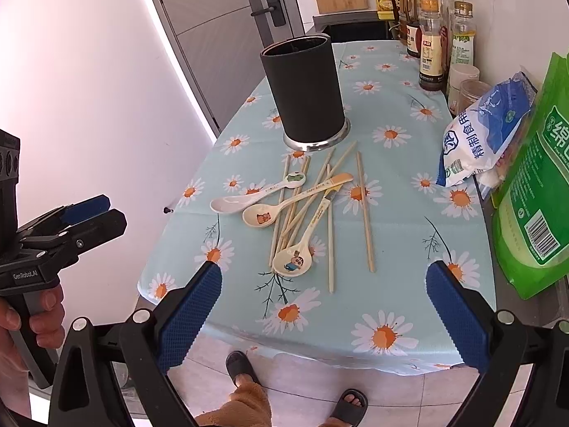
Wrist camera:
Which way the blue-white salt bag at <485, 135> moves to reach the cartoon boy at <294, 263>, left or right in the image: left.
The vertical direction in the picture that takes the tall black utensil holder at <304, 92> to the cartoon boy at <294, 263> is down.
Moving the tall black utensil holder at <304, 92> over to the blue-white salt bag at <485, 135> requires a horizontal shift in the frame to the right.
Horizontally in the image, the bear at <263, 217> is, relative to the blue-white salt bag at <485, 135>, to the left.
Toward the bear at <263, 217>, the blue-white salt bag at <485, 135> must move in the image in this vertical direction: down.
